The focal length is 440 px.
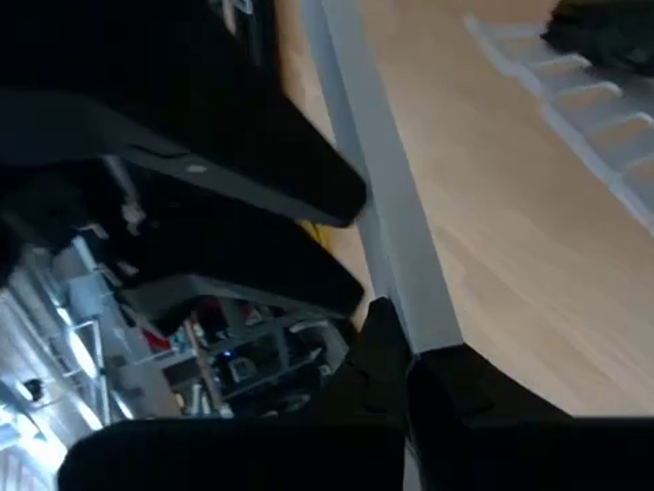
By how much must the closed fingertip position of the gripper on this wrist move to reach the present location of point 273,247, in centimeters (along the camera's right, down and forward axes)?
(-3.6, -1.9, 2.8)

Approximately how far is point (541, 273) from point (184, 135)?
163 millimetres

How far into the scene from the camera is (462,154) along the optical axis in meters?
0.214

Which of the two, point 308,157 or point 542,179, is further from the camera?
point 542,179

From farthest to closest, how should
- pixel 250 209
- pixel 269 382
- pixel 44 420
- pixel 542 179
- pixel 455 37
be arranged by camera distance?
pixel 44 420 > pixel 269 382 > pixel 455 37 > pixel 542 179 > pixel 250 209

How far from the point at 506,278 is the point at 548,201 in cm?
5.3

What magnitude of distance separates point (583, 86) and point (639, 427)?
115mm

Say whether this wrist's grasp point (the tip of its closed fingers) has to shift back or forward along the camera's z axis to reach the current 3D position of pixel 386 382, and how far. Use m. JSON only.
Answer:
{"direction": "back", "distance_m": 0.041}

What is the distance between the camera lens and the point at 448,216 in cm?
24.1

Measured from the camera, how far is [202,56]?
9.3cm

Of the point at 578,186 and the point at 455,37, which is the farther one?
the point at 455,37

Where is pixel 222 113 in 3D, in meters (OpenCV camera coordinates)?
(-0.021, -0.026, 0.091)

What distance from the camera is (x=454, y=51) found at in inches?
7.70

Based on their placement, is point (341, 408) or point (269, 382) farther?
point (269, 382)

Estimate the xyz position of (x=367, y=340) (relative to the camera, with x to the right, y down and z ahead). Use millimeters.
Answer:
(8, 18, 84)

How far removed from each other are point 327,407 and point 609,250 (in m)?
0.140

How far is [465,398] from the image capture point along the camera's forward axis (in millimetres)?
62

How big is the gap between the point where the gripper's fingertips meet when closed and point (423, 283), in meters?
0.024

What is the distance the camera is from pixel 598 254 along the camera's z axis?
0.158 meters

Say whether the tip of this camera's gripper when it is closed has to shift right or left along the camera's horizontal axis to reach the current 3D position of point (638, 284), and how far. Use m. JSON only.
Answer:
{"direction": "right", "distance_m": 0.090}

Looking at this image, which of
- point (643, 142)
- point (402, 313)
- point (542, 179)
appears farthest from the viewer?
point (542, 179)

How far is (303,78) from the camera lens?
1.218 feet

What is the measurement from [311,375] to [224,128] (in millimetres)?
3571

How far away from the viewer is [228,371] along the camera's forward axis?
3.287 meters

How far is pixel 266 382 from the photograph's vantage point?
11.033 feet

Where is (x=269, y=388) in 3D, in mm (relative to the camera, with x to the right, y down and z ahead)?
(-429, 1074, 3367)

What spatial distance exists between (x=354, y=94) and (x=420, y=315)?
57 millimetres
